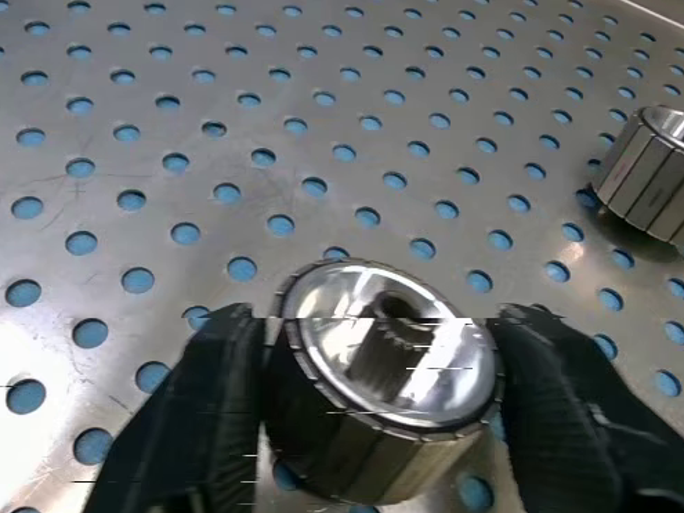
nearest pick (the surface at (242, 296), the surface at (413, 445)) - the surface at (413, 445)
3D dist the surface at (413, 445) to the upright roller at (380, 375) - 11 millimetres
which nearer the upright roller at (380, 375) or the surface at (470, 61) - the upright roller at (380, 375)
the surface at (623, 421) camera distance - 69 millimetres
the surface at (329, 499) depth from viewpoint - 96 millimetres
the surface at (529, 86) depth - 188 millimetres
viewer distance to the surface at (330, 215) - 136 millimetres
